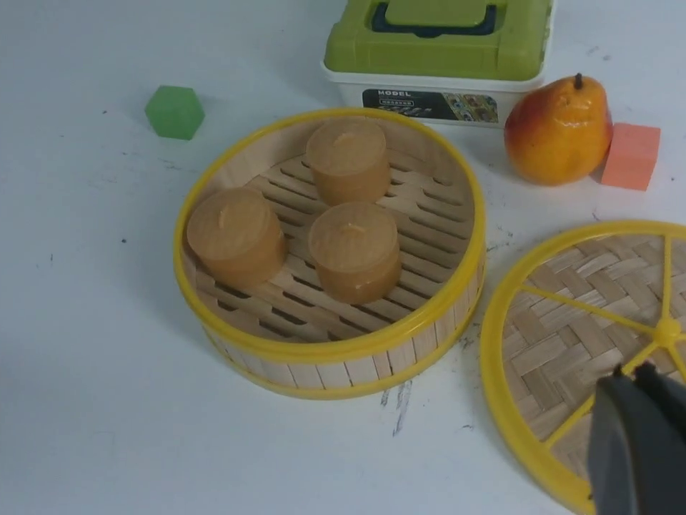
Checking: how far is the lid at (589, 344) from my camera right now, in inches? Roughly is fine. 16 in
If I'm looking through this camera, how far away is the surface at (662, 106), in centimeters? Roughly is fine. 56 cm
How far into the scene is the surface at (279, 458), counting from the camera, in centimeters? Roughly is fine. 43 cm
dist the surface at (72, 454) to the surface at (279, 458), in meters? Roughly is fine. 0.14 m
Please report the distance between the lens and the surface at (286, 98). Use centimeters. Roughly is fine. 62 cm
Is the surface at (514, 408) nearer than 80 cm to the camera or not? Yes
